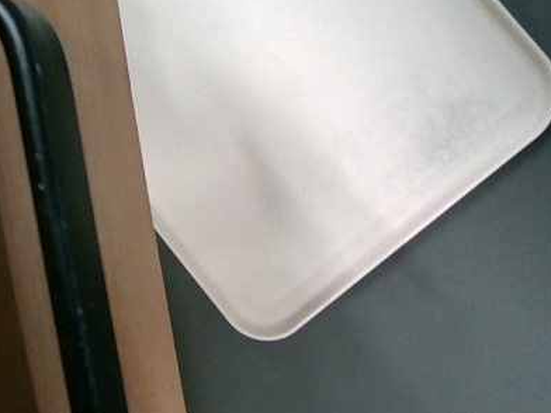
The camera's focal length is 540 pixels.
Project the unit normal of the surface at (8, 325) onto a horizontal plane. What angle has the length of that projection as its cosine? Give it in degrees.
2
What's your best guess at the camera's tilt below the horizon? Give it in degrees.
74
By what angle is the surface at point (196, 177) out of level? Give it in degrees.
0
